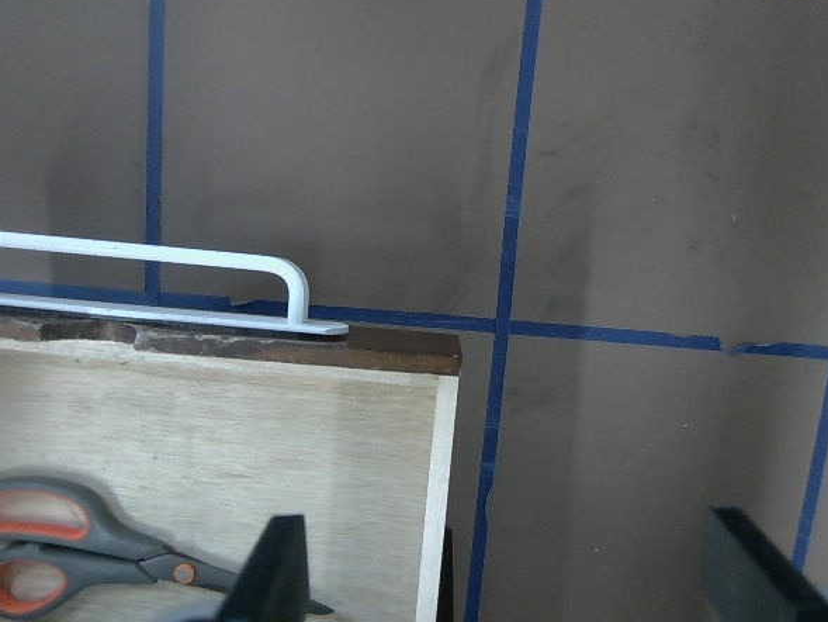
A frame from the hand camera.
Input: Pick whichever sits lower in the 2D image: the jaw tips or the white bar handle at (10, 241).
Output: The jaw tips
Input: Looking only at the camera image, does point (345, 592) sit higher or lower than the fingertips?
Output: Lower
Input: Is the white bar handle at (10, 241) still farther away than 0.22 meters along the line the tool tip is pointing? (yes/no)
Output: No
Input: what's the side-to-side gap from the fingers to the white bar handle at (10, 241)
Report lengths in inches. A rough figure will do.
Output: 9 inches left
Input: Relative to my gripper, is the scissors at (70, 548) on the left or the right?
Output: Left
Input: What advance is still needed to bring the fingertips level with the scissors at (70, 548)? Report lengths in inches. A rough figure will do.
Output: Around 7 inches
